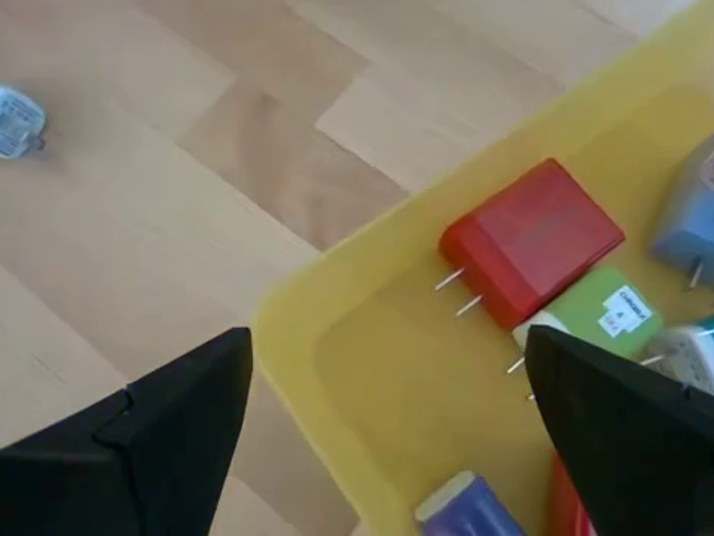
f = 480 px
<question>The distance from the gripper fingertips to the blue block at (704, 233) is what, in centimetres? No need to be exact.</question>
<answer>14 cm.</answer>
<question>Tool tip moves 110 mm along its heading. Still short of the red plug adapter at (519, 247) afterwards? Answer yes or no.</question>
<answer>No</answer>
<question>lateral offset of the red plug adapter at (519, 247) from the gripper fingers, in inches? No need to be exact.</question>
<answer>Maybe 2 in right.</answer>
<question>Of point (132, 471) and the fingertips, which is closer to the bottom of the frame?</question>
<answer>Point (132, 471) is nearer the bottom of the frame than the fingertips.</answer>
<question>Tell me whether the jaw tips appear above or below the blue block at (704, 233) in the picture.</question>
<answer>The jaw tips appear below the blue block at (704, 233) in the picture.</answer>
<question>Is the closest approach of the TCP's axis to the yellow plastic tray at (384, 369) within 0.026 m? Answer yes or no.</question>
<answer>No</answer>
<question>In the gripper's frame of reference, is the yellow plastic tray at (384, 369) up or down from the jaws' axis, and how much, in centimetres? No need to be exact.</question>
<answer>Shift 5 cm down.</answer>
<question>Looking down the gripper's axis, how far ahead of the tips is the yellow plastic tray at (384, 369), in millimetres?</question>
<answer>77 mm forward.</answer>
